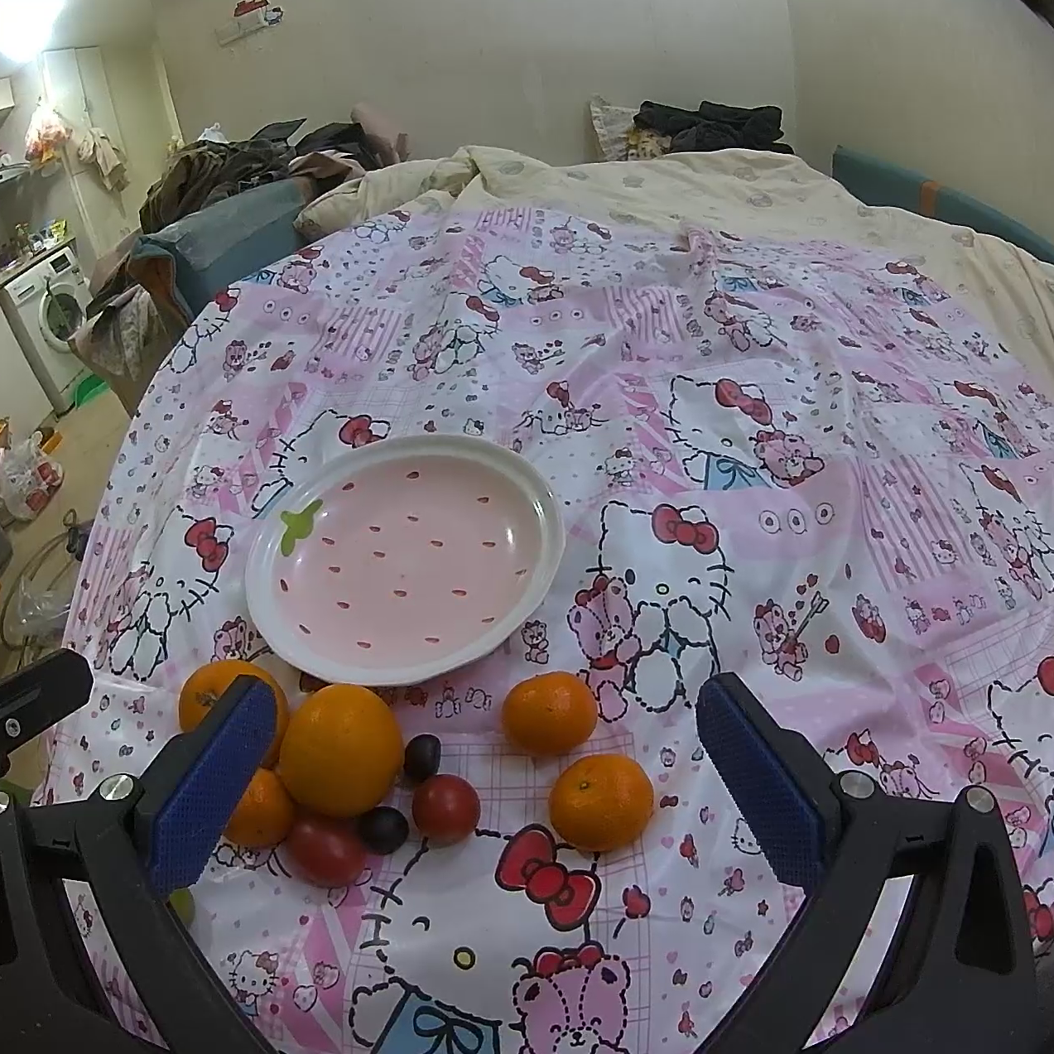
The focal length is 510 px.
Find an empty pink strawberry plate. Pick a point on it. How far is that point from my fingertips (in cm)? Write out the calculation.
Where the fingertips would meet: at (491, 675), depth ≈ 12.9 cm
Empty pink strawberry plate: at (406, 556), depth ≈ 32.9 cm
Forward = object depth − fingertip depth = 32.9 − 12.9 = 20.0 cm
Right of the fingertips ≈ -5.4 cm
Down from the fingertips ≈ -2.2 cm
Distance = √(forward² + right² + down²) = √(20.0² + (-5.4)² + (-2.2)²) = 20.8 cm
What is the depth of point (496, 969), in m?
0.14
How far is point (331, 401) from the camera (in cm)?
45.0
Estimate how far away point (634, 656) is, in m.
0.25
